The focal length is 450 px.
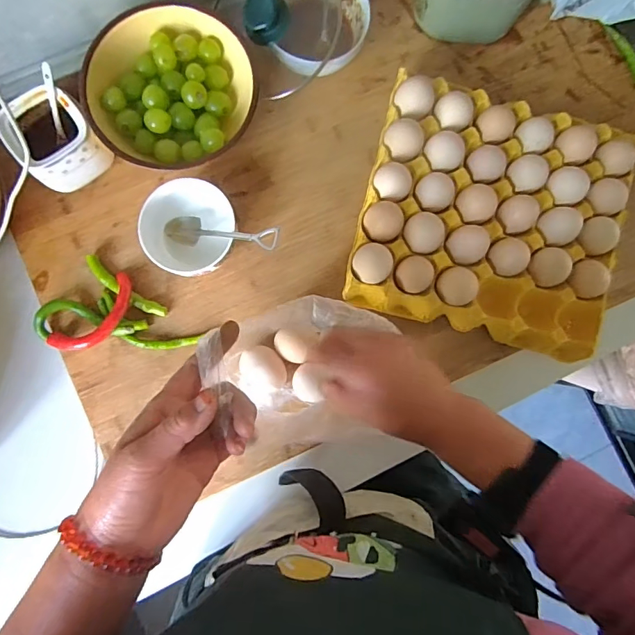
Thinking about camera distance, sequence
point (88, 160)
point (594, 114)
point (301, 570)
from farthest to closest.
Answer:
1. point (594, 114)
2. point (88, 160)
3. point (301, 570)

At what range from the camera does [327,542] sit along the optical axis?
0.303 m

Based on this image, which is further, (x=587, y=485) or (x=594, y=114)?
(x=594, y=114)

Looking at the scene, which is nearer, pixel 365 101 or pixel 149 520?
pixel 149 520

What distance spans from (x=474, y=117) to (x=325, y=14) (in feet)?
0.701

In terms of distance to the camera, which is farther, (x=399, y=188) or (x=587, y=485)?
(x=399, y=188)

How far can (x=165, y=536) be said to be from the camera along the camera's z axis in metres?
0.317

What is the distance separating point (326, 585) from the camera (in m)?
0.240

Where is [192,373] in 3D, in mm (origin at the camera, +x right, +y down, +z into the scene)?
(-92, 40, 338)

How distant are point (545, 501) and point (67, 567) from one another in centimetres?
31.8

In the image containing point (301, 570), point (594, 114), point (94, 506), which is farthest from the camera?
point (594, 114)

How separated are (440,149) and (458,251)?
11.7 centimetres

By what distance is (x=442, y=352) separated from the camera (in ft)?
1.776

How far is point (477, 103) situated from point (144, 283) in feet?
1.440

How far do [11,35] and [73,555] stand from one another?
50.8cm

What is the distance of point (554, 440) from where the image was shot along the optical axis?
1.343 metres

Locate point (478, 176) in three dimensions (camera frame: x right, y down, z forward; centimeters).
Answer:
(18.7, -16.5, 51.2)

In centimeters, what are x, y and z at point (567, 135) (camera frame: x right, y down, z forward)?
(28.9, -21.2, 50.6)

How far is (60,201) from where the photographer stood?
533 millimetres

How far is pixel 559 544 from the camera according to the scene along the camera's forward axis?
0.313 meters

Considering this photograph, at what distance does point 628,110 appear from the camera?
1.825 ft

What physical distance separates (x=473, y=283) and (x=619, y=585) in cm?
28.6

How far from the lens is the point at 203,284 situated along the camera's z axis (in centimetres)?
53.4
